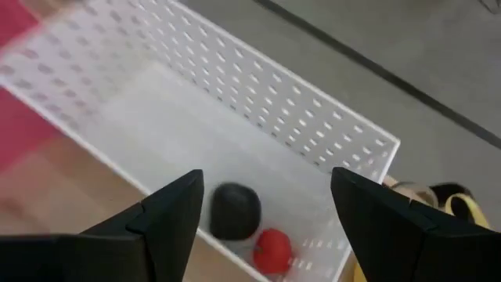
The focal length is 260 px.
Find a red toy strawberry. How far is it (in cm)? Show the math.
Position in the image: (274, 249)
Edges: (254, 251), (291, 251)
Size in pixels = 291 − 254 = 37 px
Physical size ≈ 3.6 cm
Depth = focal length × physical size / size in pixels = 260 × 3.6 / 37 = 25.3 cm
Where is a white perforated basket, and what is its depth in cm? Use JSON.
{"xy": [162, 93], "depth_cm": 31.9}
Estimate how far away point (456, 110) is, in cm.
148.1
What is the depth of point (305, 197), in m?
0.289
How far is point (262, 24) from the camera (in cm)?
155.4
